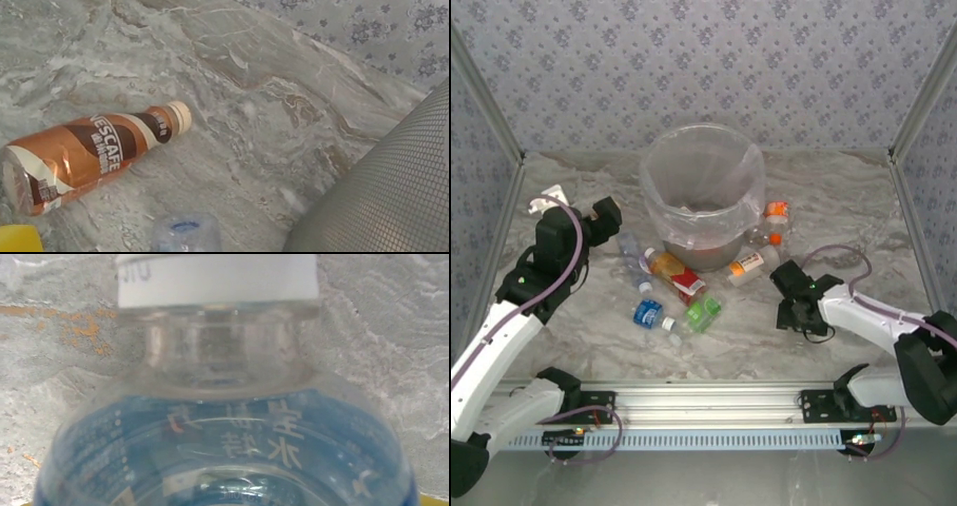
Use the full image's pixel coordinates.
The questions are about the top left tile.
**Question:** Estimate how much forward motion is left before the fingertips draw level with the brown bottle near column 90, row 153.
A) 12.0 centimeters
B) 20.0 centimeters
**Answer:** B

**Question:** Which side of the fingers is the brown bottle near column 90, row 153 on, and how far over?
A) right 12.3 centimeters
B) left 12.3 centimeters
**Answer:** B

